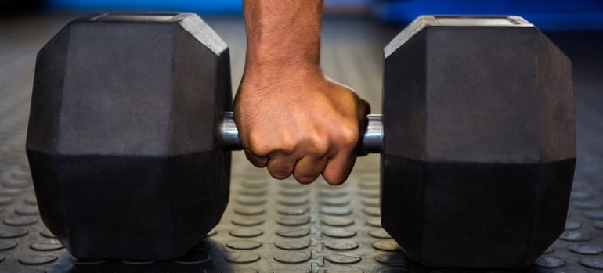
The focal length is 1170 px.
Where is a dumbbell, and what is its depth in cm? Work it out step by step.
Pixel: (183, 131)
Edges: (30, 134), (575, 146)
Size in the image = sqrt((575 - 30)^2 + (146 - 134)^2) = 545 px
Real size: about 40.6 cm
Distance from the camera = focal length * real size / size in the image = 1170 * 40.6 / 545 = 87.2 cm
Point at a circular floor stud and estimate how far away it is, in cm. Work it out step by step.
Pixel: (37, 260)
Edges: (19, 260), (55, 259)
Size in the image = sqrt((55 - 19)^2 + (260 - 259)^2) = 36 px
Real size: about 2.9 cm
Distance from the camera = focal length * real size / size in the image = 1170 * 2.9 / 36 = 94.2 cm
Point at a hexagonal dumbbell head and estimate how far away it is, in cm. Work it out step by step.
Pixel: (475, 141)
Edges: (475, 19), (478, 265)
Size in the image = sqrt((478 - 475)^2 + (265 - 19)^2) = 246 px
Real size: about 18.2 cm
Distance from the camera = focal length * real size / size in the image = 1170 * 18.2 / 246 = 86.6 cm
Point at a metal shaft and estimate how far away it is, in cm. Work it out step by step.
Pixel: (364, 145)
Edges: (220, 132), (381, 135)
Size in the image = sqrt((381 - 220)^2 + (135 - 132)^2) = 161 px
Real size: about 12.5 cm
Distance from the camera = focal length * real size / size in the image = 1170 * 12.5 / 161 = 90.8 cm
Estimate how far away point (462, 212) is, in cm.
86.8
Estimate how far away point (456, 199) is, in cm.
86.4
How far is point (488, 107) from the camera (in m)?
0.85
